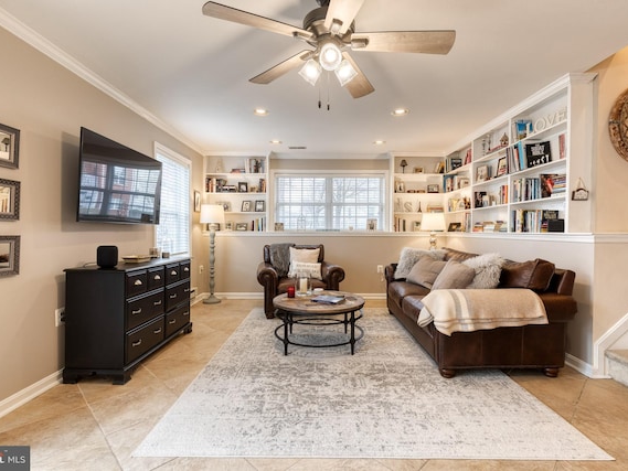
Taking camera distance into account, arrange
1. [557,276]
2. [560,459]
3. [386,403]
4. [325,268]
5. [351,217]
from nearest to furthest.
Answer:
1. [560,459]
2. [386,403]
3. [557,276]
4. [325,268]
5. [351,217]

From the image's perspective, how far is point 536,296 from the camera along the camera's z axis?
8.24ft

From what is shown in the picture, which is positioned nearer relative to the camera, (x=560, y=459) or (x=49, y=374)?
(x=560, y=459)

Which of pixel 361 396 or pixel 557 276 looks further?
pixel 557 276

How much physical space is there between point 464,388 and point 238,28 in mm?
2925

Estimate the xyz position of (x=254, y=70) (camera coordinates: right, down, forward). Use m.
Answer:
(-0.49, -1.35, 2.61)

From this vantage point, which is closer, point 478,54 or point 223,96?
point 478,54

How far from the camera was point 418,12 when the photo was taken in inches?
76.0

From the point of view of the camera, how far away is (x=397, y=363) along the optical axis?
2758 millimetres

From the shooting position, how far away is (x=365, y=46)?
70.3 inches

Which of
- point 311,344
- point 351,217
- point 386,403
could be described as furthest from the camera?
point 351,217

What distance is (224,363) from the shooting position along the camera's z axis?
2.73 metres

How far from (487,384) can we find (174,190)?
4.15 m

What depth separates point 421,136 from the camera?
4.52 metres

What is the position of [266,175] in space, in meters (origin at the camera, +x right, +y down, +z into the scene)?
(-0.80, -1.00, 5.33)

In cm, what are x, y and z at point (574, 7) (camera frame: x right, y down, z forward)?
(151, -132, 189)

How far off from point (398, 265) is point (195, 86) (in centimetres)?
316

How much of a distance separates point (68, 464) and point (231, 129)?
365cm

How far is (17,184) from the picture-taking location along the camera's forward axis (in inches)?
79.8

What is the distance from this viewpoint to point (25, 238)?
2.11 metres

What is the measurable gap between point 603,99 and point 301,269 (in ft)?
11.5

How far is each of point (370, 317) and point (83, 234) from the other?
3.27 meters

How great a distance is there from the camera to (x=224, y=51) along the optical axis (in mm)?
2325
